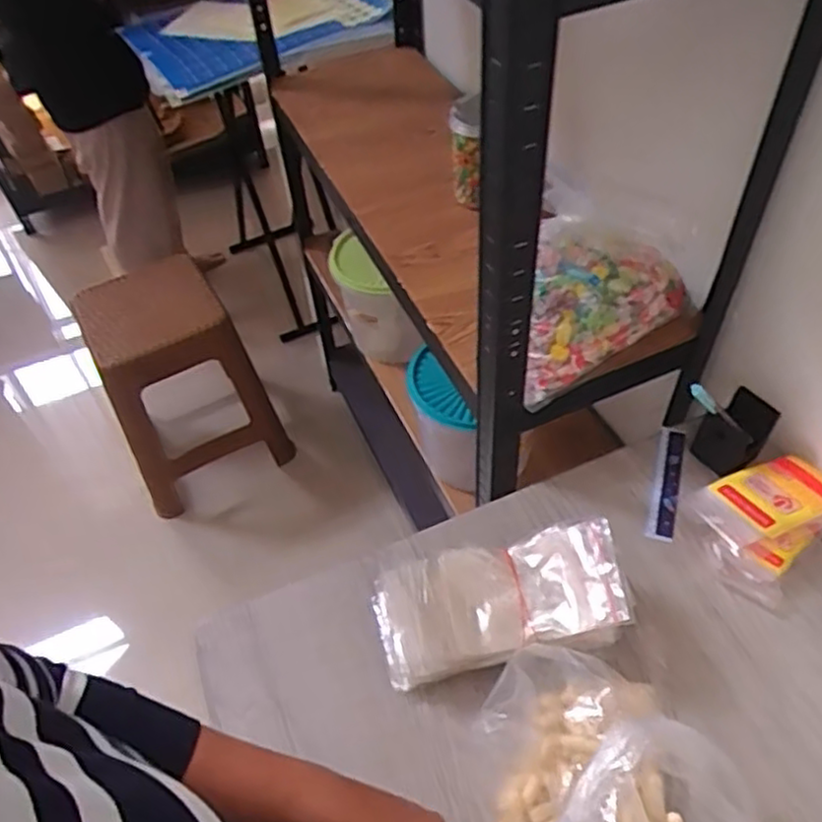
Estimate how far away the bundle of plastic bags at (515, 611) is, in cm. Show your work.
Edges: (378, 631), (623, 575)
Actual size ≈ 24.2 cm
Size in the image = √((623 - 378)² + (631 - 575)²) = 251 px
Focal length ≈ 700 px
Distance from the camera = focal length · actual size / size in the image = 700 · 24.2 / 251 = 67.5 cm
